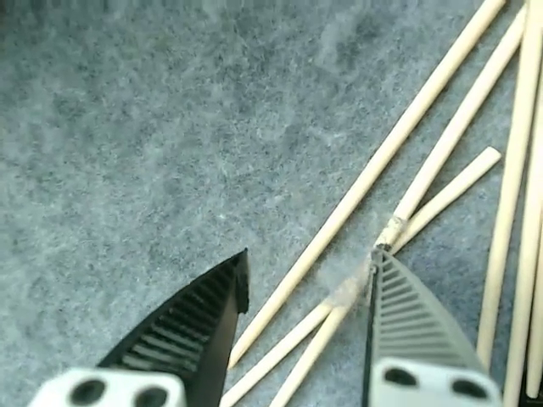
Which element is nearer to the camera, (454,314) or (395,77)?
(395,77)

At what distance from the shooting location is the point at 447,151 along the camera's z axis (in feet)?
0.433

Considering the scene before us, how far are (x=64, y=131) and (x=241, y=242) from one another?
7.9 cm

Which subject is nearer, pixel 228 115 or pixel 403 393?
pixel 403 393

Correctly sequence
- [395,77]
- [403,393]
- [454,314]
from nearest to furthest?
[403,393]
[395,77]
[454,314]

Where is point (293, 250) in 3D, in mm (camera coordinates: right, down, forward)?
(9, 19, 151)

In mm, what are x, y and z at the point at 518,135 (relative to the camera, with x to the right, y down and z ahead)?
(85, -23, 131)

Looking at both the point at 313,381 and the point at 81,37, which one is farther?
the point at 313,381

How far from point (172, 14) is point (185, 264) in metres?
0.093

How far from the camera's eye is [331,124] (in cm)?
13.6

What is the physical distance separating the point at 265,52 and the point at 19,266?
0.445 ft

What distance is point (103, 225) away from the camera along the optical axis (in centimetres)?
15.6

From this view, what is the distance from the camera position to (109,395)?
0.070 meters

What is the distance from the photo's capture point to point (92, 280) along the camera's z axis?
16.4cm

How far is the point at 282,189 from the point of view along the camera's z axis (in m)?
0.145

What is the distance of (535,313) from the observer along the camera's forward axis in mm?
149

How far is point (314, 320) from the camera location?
158mm

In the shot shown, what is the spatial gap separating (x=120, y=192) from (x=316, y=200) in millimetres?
76

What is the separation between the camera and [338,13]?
12.6 cm

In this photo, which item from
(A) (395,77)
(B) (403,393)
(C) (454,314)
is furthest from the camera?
(C) (454,314)

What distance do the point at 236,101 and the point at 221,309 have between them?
0.074m

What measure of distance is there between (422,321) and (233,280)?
5.3cm

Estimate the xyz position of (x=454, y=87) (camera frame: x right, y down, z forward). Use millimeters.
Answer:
(62, -39, 130)
